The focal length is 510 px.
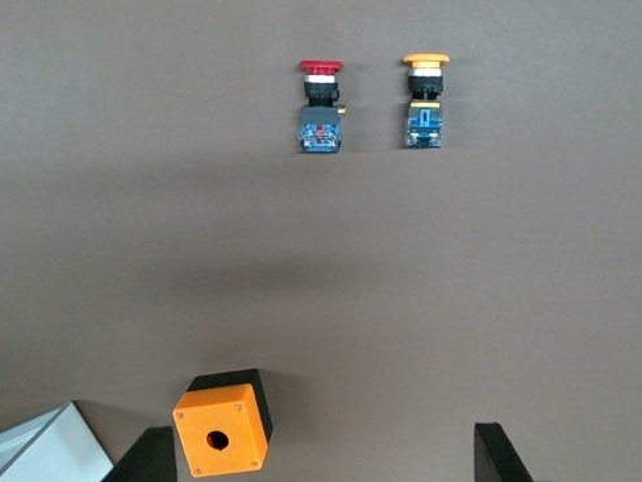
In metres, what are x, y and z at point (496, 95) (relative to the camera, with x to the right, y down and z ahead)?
(0.157, -0.130, 0.446)

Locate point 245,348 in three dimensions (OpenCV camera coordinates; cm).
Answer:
(-7.8, 11.2, 53.7)

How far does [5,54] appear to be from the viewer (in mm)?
481

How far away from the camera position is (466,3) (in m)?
0.429

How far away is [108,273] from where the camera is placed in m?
0.529

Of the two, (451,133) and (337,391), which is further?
(337,391)

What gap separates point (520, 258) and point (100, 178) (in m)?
0.412

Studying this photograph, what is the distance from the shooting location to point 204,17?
45.5cm

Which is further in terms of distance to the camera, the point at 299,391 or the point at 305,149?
the point at 299,391

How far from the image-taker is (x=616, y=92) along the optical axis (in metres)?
0.434

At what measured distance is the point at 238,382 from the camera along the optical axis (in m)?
0.525

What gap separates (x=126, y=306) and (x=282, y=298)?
0.531 feet

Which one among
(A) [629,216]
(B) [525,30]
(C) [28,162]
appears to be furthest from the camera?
(C) [28,162]

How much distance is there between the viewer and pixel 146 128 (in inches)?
19.13

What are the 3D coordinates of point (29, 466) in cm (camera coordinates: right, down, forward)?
(-26.8, 20.9, 48.4)

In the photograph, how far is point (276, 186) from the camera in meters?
0.488

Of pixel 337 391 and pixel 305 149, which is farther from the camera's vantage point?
pixel 337 391

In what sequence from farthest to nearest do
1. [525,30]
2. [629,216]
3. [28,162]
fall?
[28,162] > [629,216] > [525,30]

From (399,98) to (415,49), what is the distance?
0.142 feet

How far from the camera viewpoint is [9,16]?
1.548 ft

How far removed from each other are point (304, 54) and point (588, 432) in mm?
485

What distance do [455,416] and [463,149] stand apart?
283 mm

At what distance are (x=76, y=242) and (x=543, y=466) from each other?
1.801 feet
